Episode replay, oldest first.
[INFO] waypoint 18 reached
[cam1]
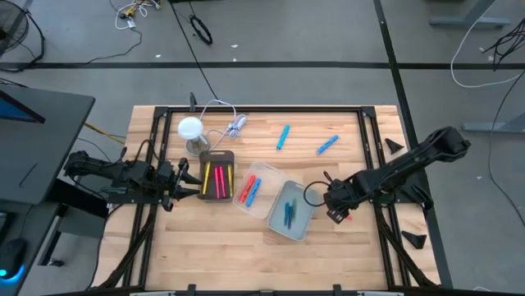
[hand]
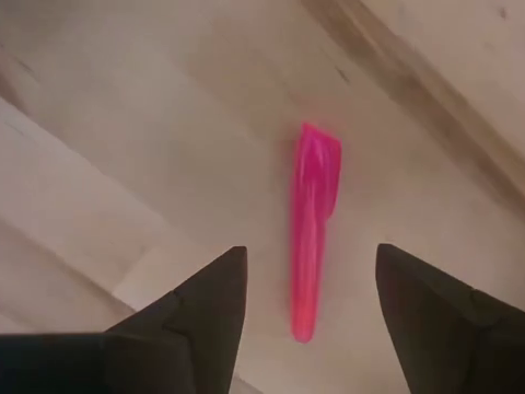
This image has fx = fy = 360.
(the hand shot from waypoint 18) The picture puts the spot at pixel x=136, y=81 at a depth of 0.114 metres.
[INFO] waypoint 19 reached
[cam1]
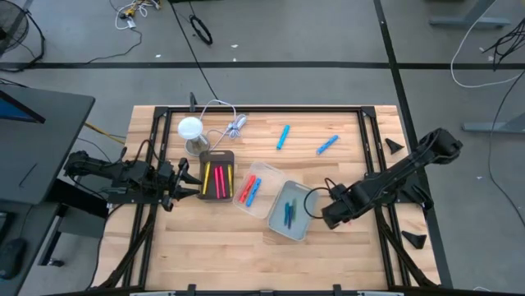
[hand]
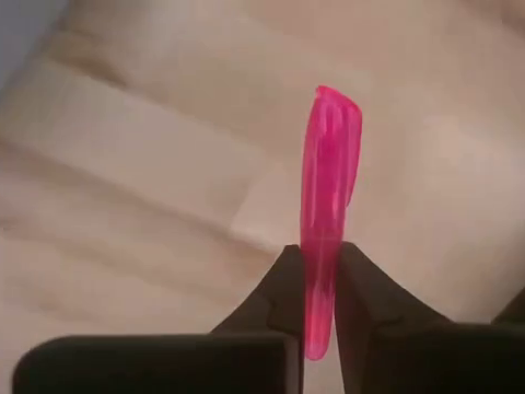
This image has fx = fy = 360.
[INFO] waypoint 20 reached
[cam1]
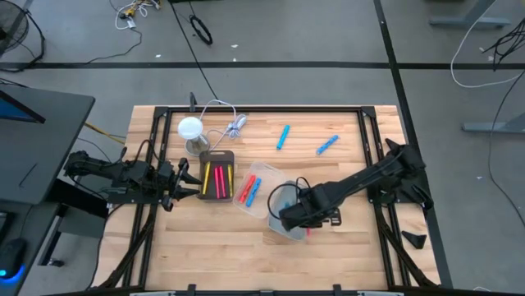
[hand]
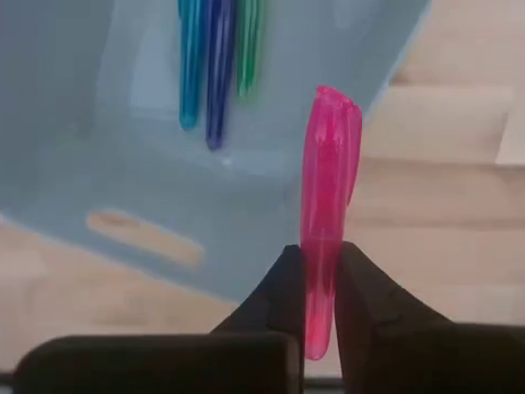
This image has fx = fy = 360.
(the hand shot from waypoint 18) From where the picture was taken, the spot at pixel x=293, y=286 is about 0.136 metres away.
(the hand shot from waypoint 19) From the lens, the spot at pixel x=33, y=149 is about 0.160 metres away.
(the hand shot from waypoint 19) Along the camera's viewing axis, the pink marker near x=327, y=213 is 0.099 metres out.
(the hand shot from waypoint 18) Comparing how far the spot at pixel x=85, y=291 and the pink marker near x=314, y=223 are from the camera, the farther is the spot at pixel x=85, y=291.
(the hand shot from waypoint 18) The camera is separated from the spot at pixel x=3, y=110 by 0.123 metres.
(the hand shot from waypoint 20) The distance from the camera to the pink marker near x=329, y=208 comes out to 0.095 metres.
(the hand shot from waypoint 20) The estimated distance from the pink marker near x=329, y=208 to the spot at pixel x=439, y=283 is 0.203 metres.
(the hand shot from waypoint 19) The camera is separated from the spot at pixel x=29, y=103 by 0.151 metres.
